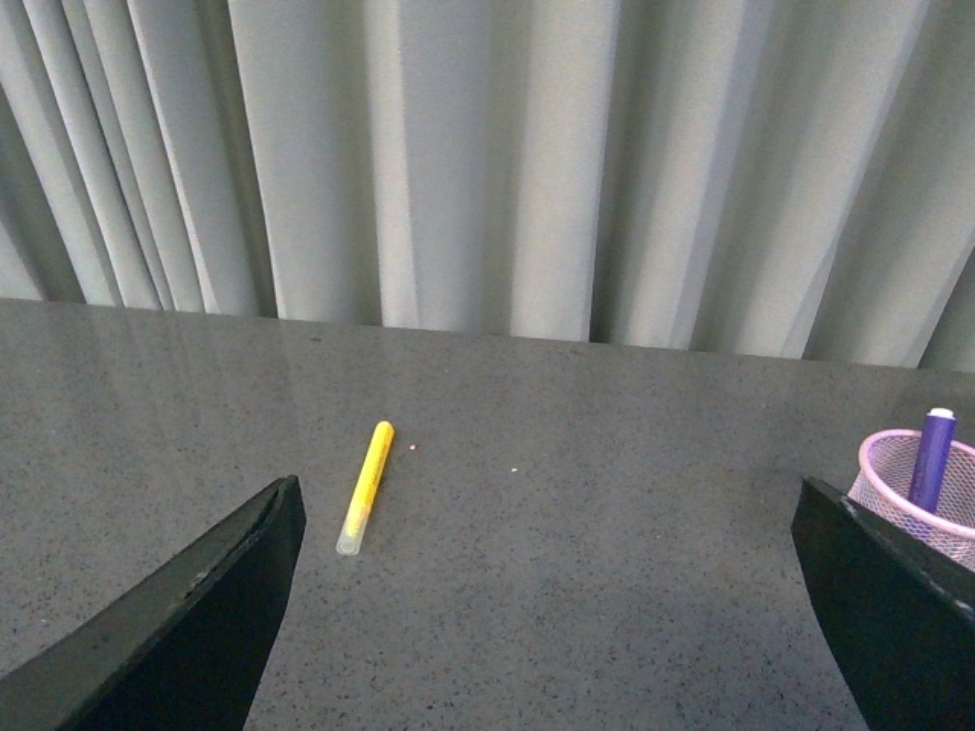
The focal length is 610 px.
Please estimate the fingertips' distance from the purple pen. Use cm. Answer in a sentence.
It measures 38.2 centimeters.
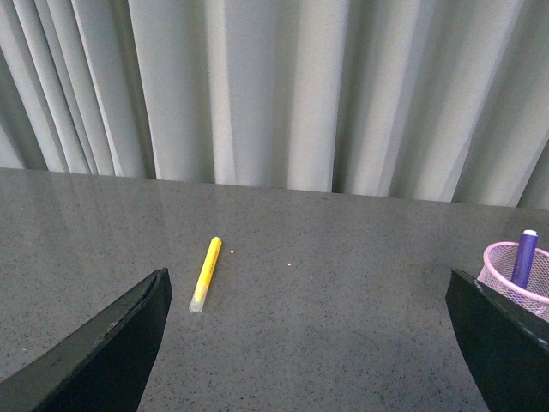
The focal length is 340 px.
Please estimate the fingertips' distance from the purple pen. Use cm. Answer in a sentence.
It measures 38.0 centimeters.
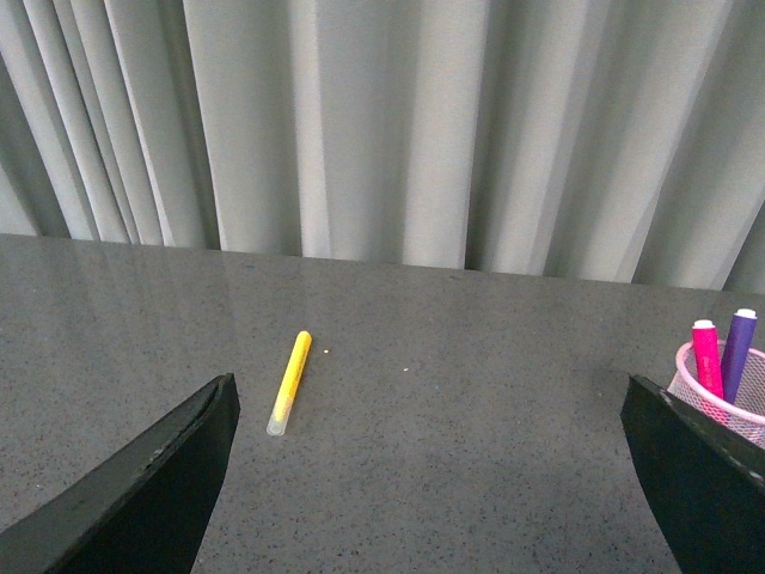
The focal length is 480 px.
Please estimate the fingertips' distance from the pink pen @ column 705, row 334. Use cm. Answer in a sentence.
It measures 34.9 centimeters.
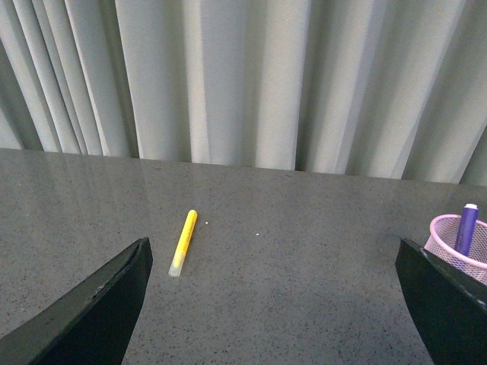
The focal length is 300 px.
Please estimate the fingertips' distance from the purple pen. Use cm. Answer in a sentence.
It measures 38.1 centimeters.
